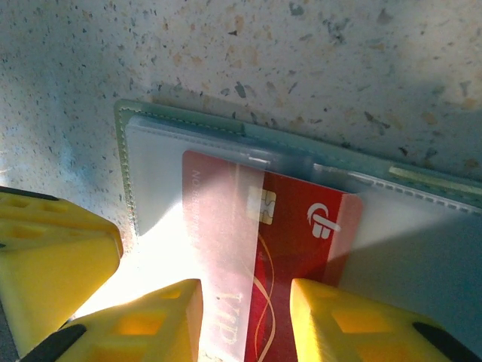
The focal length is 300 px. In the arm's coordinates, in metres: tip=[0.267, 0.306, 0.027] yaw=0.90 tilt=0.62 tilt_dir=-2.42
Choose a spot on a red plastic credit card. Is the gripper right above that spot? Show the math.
Red plastic credit card: at (301, 253)
Going straight down, the gripper lands at: (260, 279)
Gap right in the picture ≈ 0.014 m
Gap up in the picture ≈ 0.015 m
Picture right, in the arm's axes = (cos(yaw), sin(yaw)) = (cos(0.90), sin(0.90)) = (0.622, 0.783)
Picture up, in the arm's axes = (-sin(yaw), cos(yaw)) = (-0.783, 0.622)
Move = gap right · picture right + gap up · picture up = 0.014 · (0.622, 0.783) + 0.015 · (-0.783, 0.622) = (-0.003, 0.020) m
New position = tip + move = (0.267, 0.306) + (-0.003, 0.020) = (0.264, 0.326) m
Length of the move = √((-0.003)² + 0.020²) = 0.02022 m
Lined up (within 0.02 m)? 0.02022 ≥ 0.02, so no
